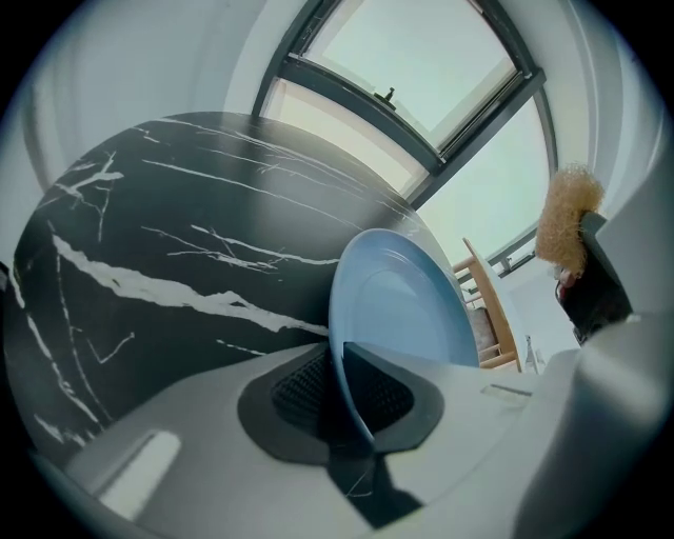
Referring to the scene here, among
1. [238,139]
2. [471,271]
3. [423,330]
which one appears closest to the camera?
[423,330]

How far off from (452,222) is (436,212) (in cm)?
21.9

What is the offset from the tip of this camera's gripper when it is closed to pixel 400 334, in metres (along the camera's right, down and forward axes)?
(0.064, 0.023, 0.054)

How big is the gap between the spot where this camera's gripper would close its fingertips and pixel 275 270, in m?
0.081

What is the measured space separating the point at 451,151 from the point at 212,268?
103.7cm

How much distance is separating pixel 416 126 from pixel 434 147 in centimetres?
15.5

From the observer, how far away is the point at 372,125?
0.571 meters

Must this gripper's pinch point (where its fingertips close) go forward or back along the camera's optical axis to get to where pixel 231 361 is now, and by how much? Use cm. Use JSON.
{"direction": "back", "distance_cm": 3.0}

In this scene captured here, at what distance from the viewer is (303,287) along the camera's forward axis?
0.135 metres

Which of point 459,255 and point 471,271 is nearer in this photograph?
point 471,271

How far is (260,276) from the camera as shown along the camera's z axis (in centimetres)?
12.0

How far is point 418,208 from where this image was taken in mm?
867

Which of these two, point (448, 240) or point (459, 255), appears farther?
point (459, 255)

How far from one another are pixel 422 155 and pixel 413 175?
0.137m

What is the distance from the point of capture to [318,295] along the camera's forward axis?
0.139 m

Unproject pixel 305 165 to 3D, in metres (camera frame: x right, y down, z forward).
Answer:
(-0.056, -0.187, 0.263)

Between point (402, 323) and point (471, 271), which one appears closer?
point (402, 323)

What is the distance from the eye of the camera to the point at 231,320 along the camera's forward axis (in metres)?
0.093

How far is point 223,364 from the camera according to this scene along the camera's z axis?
0.252ft

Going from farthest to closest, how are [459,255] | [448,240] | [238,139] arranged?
[459,255], [448,240], [238,139]

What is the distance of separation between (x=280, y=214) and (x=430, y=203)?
107.4cm

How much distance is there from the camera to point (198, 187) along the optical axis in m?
0.128

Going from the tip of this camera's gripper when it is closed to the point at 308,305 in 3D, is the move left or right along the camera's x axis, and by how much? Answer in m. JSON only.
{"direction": "left", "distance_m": 0.031}

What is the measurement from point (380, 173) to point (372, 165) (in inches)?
2.63

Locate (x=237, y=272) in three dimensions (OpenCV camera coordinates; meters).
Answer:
(-0.077, 0.004, 0.112)

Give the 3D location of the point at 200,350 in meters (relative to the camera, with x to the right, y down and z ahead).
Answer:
(-0.083, 0.051, 0.073)

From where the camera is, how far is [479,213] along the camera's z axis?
0.975 metres
